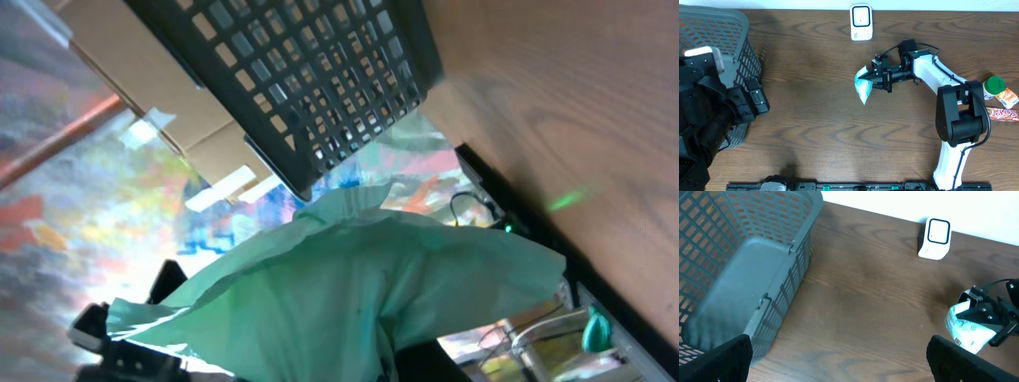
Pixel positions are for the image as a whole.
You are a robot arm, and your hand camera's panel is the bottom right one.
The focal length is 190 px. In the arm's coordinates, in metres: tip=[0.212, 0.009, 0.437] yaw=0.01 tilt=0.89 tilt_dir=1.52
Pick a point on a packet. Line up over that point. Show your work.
Packet: at (967, 328)
Going straight down, the gripper lands at: (822, 360)
Gap right in the picture ≈ 0.303 m
Gap up in the picture ≈ 0.063 m
Picture right, in the arm's axes = (cos(yaw), sin(yaw)) = (cos(0.01), sin(0.01)) = (1.000, 0.010)
Picture up, in the arm's axes = (-sin(yaw), cos(yaw)) = (-0.010, 1.000)
Move = gap right * picture right + gap up * picture up = 0.303 * (1.000, 0.010) + 0.063 * (-0.010, 1.000) = (0.302, 0.066) m
New position = tip + move = (0.212, 0.009) + (0.302, 0.066) = (0.514, 0.075) m
Length of the move = sqrt(0.302^2 + 0.066^2) = 0.309 m
Lined up before moving (within 0.02 m)? 0.309 >= 0.02, so no
